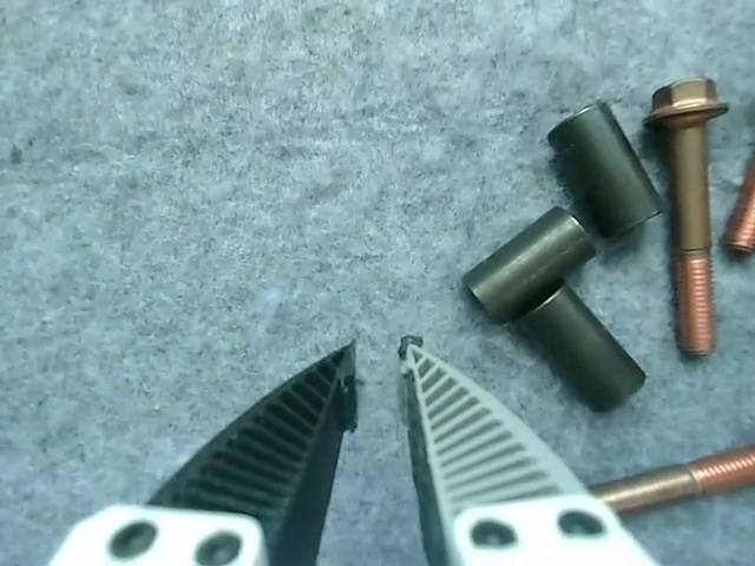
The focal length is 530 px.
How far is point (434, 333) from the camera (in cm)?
16.2
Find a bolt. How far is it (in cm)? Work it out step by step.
Pixel: (687, 212)
Endpoints: (675, 312), (688, 80)
Apparent span = √((688 − 675)² + (312 − 80)²) = 232 px
Real span ≈ 6.4 cm
Distance = focal length × real span / apparent span = 530 × 6.4 / 232 = 14.6 cm
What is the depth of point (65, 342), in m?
0.175
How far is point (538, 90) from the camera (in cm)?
16.0
